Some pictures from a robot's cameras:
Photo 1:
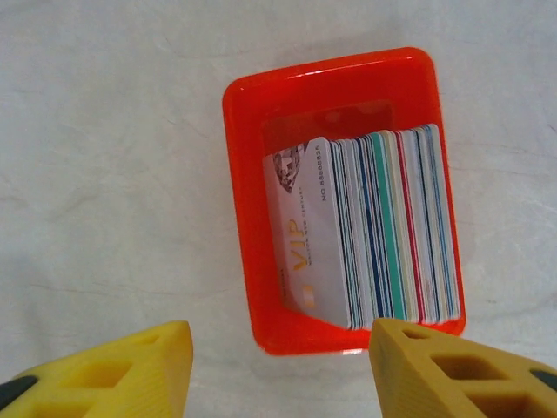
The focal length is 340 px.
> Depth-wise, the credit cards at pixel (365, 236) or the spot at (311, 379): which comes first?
credit cards at pixel (365, 236)
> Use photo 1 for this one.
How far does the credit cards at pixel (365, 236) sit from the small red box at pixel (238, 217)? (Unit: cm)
5.6
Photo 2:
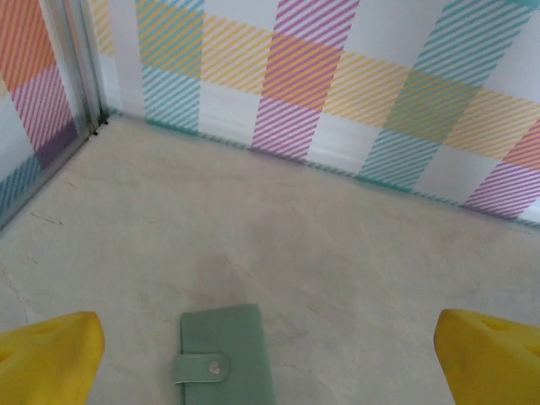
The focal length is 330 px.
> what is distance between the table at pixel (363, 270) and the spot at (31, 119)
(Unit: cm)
46.9
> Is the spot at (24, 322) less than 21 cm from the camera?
No.
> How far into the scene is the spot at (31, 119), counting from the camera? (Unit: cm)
43.4
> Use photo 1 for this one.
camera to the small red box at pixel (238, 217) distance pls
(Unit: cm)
15.5
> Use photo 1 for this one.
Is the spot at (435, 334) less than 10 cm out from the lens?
Yes.
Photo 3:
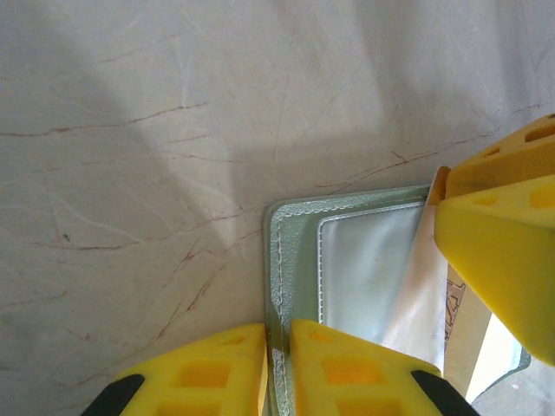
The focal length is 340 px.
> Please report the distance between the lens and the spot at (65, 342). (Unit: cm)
6.7
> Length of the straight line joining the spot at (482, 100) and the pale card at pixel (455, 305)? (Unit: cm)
7.9
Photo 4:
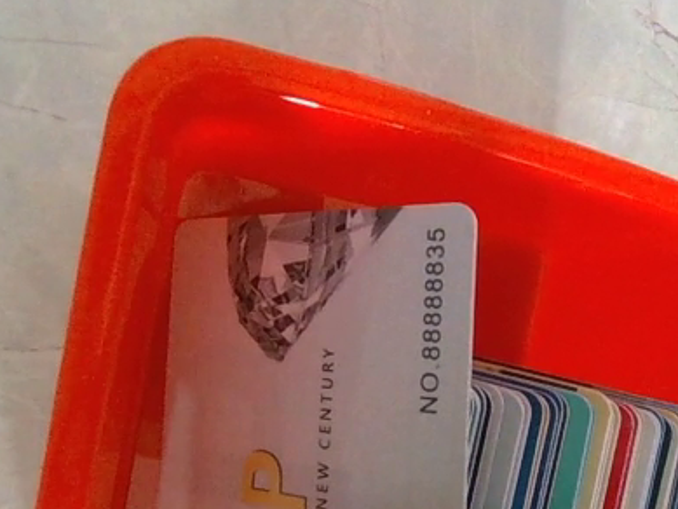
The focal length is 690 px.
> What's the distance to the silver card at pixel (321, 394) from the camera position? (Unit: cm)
9.2
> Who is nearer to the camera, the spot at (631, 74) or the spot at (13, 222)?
spot at (13, 222)
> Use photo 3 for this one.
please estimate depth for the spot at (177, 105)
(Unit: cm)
7.1
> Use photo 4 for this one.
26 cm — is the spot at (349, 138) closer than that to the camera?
Yes.
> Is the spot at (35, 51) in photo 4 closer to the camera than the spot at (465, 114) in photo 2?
Yes.
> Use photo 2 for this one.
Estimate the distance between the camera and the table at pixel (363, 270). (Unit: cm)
39.5
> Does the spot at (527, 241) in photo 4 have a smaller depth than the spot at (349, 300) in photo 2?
Yes.
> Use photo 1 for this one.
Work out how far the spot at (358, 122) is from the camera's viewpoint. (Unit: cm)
18.7
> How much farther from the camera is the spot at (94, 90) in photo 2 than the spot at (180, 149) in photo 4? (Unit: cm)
37.8
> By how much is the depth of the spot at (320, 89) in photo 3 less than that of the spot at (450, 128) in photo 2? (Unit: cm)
35.1
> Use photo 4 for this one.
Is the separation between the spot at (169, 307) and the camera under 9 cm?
No.
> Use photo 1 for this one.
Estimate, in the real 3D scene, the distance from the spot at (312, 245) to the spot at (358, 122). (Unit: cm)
7.5
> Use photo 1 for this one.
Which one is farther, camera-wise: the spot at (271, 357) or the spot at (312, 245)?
spot at (271, 357)
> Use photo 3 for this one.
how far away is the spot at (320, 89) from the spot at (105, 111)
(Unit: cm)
5.3
